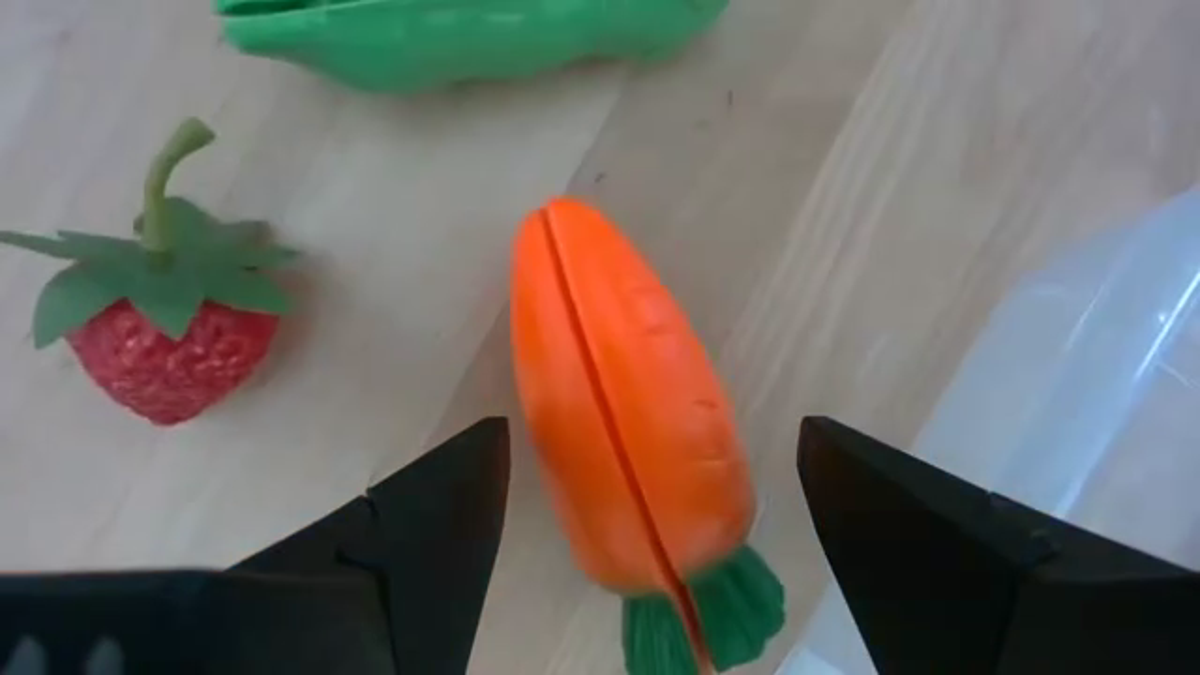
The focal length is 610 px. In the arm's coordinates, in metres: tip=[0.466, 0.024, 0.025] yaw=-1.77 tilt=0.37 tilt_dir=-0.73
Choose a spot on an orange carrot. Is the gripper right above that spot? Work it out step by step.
Orange carrot: pixel (629, 413)
Going straight down, the gripper lands at: (661, 448)
Gap right in the image ≈ -0.009 m
Gap up in the image ≈ 0.008 m
Image right, in the arm's axes = (cos(yaw), sin(yaw)) = (cos(-1.77), sin(-1.77)) = (-0.198, -0.980)
Image up, in the arm's axes = (-sin(yaw), cos(yaw)) = (0.980, -0.198)
Move = gap right × image right + gap up × image up = -0.009 × (-0.198, -0.980) + 0.008 × (0.980, -0.198) = (0.010, 0.007) m
Target = tip + move = (0.466, 0.024) + (0.010, 0.007) = (0.476, 0.031) m
Distance to move = √(0.010² + 0.007²) = 0.012 m
Lined up (within 0.02 m)? 0.012 < 0.02, so yes
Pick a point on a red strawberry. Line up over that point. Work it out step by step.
Red strawberry: pixel (169, 321)
Going straight down, the gripper lands at: (661, 448)
Gap right in the image ≈ -0.077 m
Gap up in the image ≈ 0.023 m
Image right, in the arm's axes = (cos(yaw), sin(yaw)) = (cos(-1.77), sin(-1.77)) = (-0.198, -0.980)
Image up, in the arm's axes = (-sin(yaw), cos(yaw)) = (0.980, -0.198)
Move = gap right × image right + gap up × image up = -0.077 × (-0.198, -0.980) + 0.023 × (0.980, -0.198) = (0.038, 0.071) m
Target = tip + move = (0.466, 0.024) + (0.038, 0.071) = (0.504, 0.095) m
Distance to move = √(0.038² + 0.071²) = 0.081 m
Lined up to begin with (within 0.02 m)? 0.081 ≥ 0.02, so no
